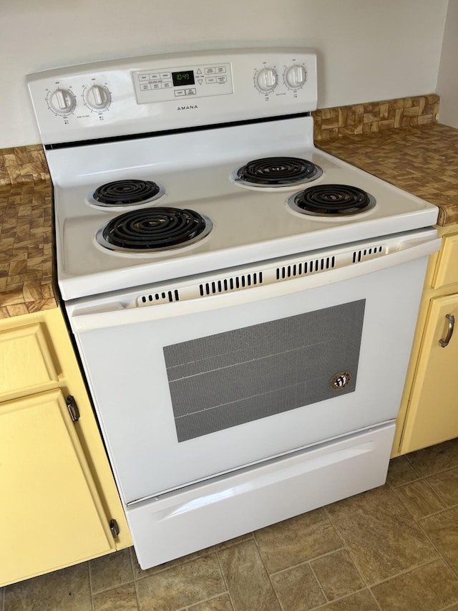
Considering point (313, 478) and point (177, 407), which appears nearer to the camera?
point (177, 407)

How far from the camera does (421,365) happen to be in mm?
1320

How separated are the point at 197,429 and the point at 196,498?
9.1 inches

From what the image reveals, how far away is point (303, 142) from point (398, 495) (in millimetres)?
1127

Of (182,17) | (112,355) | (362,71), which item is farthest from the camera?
(362,71)

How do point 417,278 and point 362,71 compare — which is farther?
point 362,71

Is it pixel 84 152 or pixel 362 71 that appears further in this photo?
pixel 362 71

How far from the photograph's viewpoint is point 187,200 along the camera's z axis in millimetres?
1188

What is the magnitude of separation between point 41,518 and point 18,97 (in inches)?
41.9

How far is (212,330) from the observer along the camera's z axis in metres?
0.99

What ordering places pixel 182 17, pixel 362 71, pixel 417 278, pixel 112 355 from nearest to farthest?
pixel 112 355 < pixel 417 278 < pixel 182 17 < pixel 362 71

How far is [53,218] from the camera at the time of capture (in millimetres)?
1162

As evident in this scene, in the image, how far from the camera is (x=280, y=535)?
1.43m

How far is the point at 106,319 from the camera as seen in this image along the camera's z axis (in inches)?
34.4

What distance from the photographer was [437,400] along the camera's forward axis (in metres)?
1.41

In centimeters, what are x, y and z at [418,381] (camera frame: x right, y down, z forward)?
(52, 21, 135)

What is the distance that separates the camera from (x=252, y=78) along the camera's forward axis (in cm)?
136

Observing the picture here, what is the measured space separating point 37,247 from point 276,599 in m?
1.06

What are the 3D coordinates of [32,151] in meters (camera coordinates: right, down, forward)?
(-0.54, -0.42, 1.35)

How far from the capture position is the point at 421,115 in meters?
1.68

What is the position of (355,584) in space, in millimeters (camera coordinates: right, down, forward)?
(333, 736, 1297)

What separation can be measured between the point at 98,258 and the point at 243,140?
697 millimetres

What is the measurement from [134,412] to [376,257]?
606 millimetres
